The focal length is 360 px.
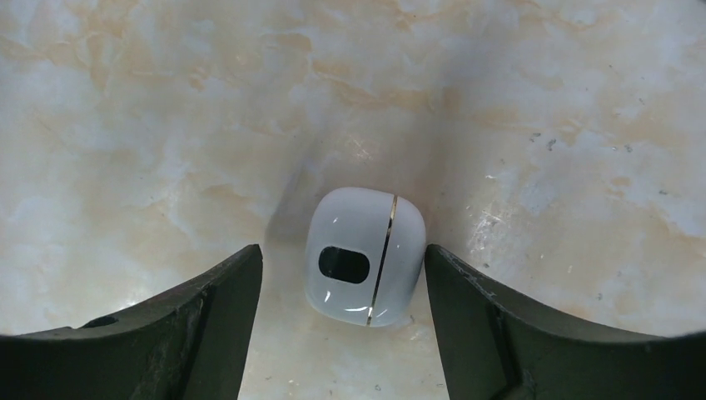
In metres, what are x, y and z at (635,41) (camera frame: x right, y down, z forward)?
(0.101, -0.058, 0.128)

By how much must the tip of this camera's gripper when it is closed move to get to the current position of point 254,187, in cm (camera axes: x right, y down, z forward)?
(-3.8, -2.7, 0.5)

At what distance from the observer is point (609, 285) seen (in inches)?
5.75

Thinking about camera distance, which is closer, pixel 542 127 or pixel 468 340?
pixel 468 340

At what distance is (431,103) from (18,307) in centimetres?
22.5

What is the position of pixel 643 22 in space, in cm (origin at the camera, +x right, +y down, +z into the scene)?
(10.3, -6.4, 12.6)

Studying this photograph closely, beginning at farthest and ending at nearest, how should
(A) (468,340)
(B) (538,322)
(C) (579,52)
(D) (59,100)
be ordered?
1. (D) (59,100)
2. (C) (579,52)
3. (A) (468,340)
4. (B) (538,322)

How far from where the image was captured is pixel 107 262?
17.0 centimetres

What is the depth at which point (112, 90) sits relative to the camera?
15.3cm

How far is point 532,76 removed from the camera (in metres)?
0.134

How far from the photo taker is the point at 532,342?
0.064 metres

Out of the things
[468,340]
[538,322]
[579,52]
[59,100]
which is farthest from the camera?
[59,100]

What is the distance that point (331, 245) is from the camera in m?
0.132

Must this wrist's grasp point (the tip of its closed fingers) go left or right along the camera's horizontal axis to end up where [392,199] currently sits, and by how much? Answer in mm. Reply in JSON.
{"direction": "right", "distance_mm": 19}

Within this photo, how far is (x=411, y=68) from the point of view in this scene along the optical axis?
138mm

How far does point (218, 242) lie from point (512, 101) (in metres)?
0.136

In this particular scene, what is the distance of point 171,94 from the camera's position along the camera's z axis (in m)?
0.150

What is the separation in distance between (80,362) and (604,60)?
0.170 meters

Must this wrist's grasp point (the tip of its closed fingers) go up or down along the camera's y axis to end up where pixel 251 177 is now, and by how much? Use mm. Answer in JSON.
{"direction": "up", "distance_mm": 31}

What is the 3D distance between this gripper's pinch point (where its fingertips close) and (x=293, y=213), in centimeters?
2.7

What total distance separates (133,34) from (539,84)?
0.534ft

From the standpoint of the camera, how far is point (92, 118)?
15.6 centimetres

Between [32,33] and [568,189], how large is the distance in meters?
0.231

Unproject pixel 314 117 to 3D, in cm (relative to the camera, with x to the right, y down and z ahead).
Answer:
(-1.6, -3.4, 14.6)

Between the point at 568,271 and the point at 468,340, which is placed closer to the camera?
the point at 468,340

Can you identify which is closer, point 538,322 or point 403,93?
point 538,322

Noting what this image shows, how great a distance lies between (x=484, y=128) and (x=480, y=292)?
7.2cm
